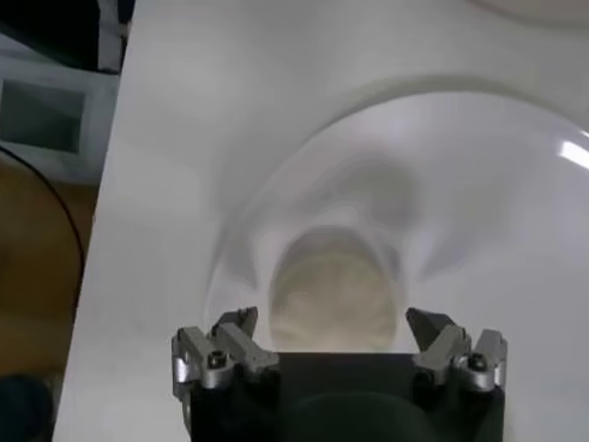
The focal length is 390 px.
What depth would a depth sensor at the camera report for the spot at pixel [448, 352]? 15.8 centimetres
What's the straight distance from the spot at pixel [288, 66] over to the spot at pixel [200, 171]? 9.5 centimetres
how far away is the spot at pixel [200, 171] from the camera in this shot 27.2 centimetres
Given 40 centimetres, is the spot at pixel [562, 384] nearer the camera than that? yep
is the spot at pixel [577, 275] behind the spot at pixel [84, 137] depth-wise nope
